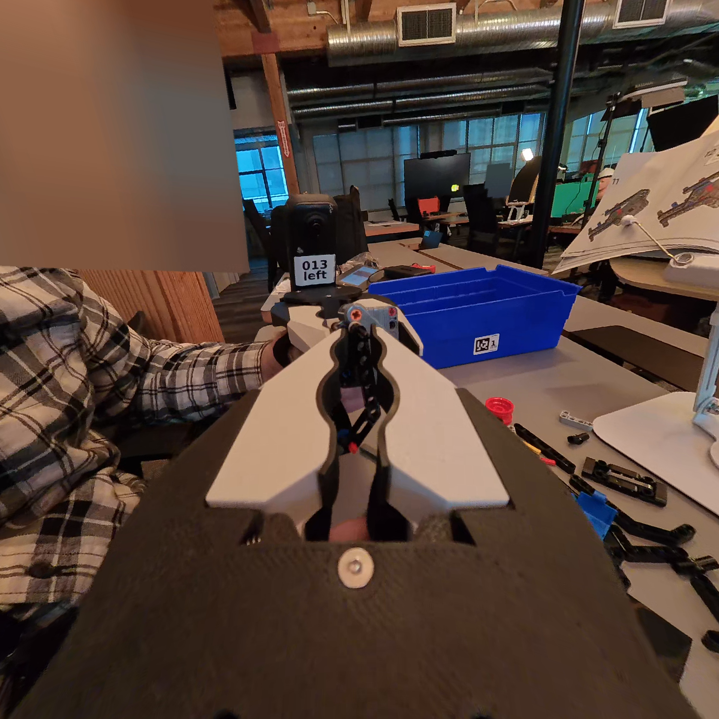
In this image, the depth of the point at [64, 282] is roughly 288mm.
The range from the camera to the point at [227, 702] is 37mm.
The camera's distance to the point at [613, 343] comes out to 490mm.
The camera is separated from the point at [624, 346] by 479mm.
